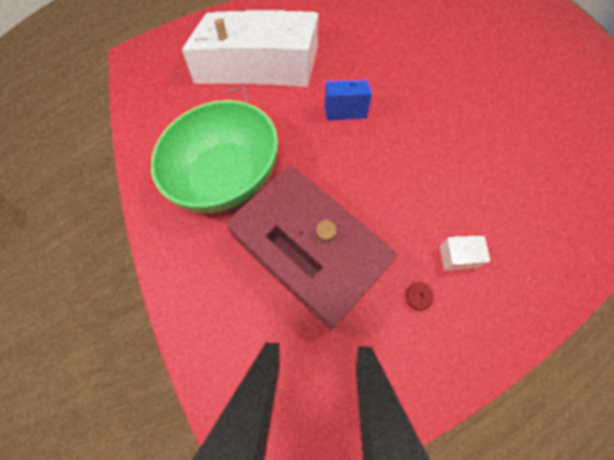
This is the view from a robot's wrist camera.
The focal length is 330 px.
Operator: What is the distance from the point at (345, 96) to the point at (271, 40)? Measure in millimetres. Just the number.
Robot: 148
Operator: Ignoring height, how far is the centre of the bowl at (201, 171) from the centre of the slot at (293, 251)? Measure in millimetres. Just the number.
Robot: 166
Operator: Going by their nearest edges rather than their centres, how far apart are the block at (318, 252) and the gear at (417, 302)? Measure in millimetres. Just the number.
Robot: 33
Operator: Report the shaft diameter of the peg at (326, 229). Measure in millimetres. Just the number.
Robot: 20
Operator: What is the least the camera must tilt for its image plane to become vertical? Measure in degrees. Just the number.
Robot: 67
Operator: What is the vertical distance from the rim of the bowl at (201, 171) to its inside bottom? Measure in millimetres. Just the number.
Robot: 51
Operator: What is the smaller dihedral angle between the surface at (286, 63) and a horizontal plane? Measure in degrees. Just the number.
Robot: 90
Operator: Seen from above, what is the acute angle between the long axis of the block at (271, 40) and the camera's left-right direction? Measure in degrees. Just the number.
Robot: 8
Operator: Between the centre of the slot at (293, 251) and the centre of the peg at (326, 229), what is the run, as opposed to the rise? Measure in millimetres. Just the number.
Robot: 39
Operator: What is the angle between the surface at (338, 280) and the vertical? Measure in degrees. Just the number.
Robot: 90
